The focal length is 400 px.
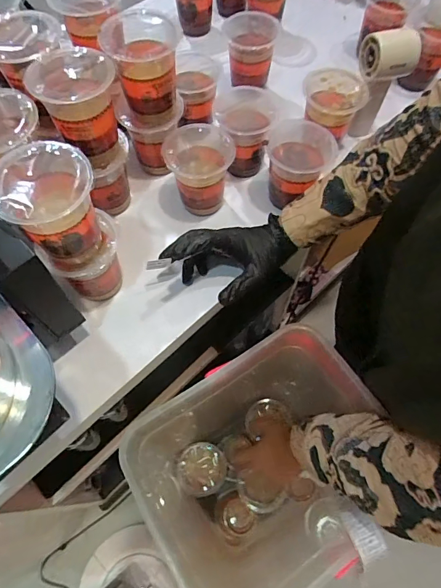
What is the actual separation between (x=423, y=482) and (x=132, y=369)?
1.051 ft

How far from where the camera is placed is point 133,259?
0.544 m

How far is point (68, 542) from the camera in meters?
1.148

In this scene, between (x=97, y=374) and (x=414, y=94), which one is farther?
(x=414, y=94)

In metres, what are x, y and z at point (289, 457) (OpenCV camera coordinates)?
(0.120, 0.282, 0.686)

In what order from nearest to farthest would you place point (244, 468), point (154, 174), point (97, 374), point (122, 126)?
point (97, 374) → point (122, 126) → point (154, 174) → point (244, 468)

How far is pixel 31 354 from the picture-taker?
31.0 centimetres

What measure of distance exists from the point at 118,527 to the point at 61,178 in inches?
46.39

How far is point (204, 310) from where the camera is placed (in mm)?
518

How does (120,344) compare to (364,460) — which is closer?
(364,460)

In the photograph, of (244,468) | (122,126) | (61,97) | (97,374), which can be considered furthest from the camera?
(244,468)

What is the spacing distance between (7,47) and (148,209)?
24.4cm

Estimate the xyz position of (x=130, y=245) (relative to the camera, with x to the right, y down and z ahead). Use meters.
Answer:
(-0.125, -0.068, 0.550)

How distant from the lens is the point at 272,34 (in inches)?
23.47

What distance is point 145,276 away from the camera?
53.7cm

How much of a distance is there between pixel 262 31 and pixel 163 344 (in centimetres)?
49.7

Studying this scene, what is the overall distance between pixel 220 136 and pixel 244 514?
0.665m

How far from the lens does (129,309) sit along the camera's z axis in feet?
1.694

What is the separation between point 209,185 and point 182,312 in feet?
0.553

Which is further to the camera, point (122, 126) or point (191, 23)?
point (191, 23)

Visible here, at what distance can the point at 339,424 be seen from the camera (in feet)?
1.715

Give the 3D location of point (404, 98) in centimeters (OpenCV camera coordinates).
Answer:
(32.2, -34.3, 69.4)

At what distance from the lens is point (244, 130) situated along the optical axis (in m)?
0.515
